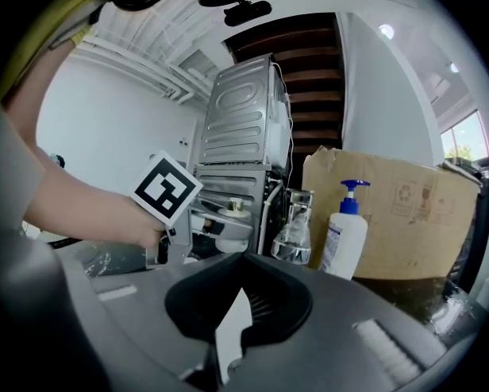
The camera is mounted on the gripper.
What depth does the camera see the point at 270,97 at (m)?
0.56 meters from the camera.
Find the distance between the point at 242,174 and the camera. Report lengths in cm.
61 centimeters from the camera.
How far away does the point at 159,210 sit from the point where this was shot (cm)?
It's 12 centimeters away.
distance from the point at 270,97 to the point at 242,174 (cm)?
Looks like 47 centimeters.
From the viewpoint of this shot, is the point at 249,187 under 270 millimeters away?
No.
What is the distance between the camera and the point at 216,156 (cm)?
Close to 70 centimeters.
